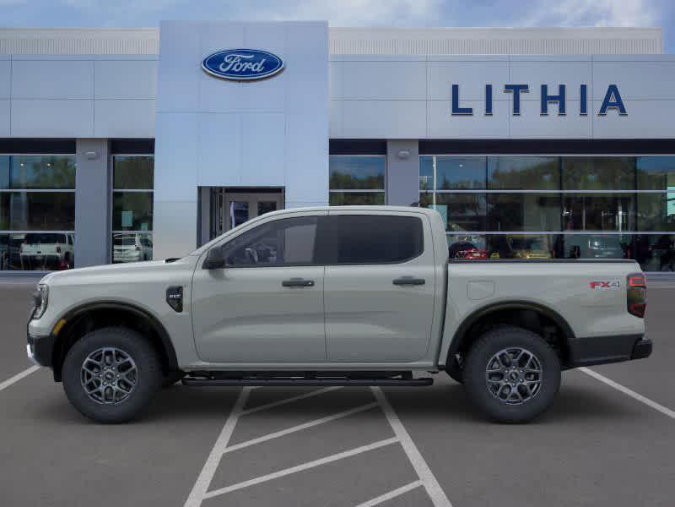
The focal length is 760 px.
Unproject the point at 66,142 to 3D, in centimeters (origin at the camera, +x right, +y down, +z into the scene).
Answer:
(-886, -362, 2484)

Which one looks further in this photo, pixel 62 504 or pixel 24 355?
pixel 24 355

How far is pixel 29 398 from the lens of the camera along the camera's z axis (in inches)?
305

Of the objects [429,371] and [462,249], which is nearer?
[429,371]

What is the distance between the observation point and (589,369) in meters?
9.77

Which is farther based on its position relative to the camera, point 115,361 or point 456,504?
point 115,361

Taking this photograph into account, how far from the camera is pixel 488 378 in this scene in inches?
257

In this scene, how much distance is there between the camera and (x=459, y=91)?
77.4 feet

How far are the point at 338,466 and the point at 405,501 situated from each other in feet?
2.70

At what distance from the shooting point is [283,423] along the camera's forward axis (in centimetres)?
659

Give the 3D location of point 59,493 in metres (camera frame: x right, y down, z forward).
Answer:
(-1.72, 1.49, 4.71)

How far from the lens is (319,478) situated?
5.00m

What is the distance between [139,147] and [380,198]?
8074mm

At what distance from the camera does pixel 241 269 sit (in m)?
6.66

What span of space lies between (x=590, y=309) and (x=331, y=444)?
255 centimetres

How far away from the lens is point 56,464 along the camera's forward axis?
5363mm

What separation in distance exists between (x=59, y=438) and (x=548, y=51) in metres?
26.3

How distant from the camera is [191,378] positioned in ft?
21.9

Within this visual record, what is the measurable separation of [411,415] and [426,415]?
0.45 ft

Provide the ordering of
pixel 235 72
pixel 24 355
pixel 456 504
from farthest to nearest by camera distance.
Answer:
pixel 235 72
pixel 24 355
pixel 456 504

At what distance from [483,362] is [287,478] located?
2.25m

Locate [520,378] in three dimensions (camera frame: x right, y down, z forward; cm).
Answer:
(157, 107, 652)

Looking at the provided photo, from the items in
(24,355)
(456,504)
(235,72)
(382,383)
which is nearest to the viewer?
(456,504)
